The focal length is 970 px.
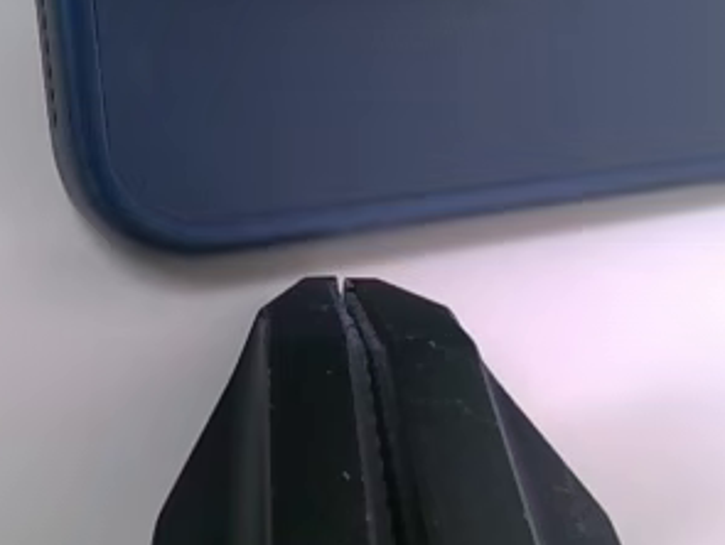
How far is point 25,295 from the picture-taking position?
0.322ft

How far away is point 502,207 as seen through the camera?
11.5 centimetres

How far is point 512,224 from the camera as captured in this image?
0.451 ft

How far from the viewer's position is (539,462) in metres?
0.071

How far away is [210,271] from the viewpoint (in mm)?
107

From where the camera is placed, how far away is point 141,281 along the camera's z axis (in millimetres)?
105

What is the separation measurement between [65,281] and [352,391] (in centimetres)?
4.3

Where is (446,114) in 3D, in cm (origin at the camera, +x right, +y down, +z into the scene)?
(0.9, -1.8, 10.9)

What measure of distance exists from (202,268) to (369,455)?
0.153 feet

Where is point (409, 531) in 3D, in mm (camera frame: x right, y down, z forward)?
(3, 16, 62)

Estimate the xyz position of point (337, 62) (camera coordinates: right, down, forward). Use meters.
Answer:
(-0.003, -0.022, 0.102)

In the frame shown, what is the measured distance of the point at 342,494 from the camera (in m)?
0.063

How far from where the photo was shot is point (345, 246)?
11.1 cm

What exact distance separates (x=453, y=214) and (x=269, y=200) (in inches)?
0.96

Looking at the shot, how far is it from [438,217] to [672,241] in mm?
59

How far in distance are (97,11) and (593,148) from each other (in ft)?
0.205

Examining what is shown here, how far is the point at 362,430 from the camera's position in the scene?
0.068m
